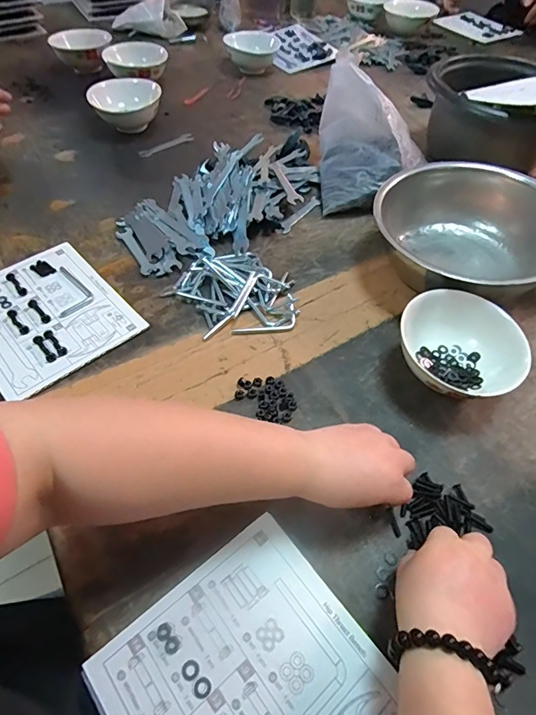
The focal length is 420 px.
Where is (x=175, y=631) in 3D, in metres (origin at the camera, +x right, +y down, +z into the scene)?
(-0.069, 0.204, 0.314)

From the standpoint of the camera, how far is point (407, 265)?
1.870 feet

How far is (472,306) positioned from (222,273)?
0.31m

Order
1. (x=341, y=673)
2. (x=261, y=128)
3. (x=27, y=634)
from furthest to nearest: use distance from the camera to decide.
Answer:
1. (x=261, y=128)
2. (x=27, y=634)
3. (x=341, y=673)

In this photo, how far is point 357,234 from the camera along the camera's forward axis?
644mm

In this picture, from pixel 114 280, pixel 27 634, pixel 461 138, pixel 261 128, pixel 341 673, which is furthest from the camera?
pixel 261 128

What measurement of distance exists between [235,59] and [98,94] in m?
0.38

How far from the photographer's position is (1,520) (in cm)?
21.2

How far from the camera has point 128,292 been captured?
1.826 feet

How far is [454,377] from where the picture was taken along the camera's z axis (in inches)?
18.36

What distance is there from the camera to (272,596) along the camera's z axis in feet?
1.08

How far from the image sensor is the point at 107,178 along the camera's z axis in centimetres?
72.8

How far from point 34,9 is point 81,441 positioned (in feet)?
4.50

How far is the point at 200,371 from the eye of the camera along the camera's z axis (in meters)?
0.48

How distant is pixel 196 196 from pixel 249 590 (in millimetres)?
541

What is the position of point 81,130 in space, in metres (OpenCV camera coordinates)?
(-0.360, -0.438, 0.816)

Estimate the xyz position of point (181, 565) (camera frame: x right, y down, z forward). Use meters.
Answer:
(-0.074, 0.177, 0.360)

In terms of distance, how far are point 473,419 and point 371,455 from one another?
0.602ft

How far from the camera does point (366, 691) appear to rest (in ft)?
0.98

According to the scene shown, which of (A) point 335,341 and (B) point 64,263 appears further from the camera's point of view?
(B) point 64,263

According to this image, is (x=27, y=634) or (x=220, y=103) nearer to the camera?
(x=27, y=634)

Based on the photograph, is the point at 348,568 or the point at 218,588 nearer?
the point at 218,588

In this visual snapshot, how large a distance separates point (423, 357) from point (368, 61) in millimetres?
962
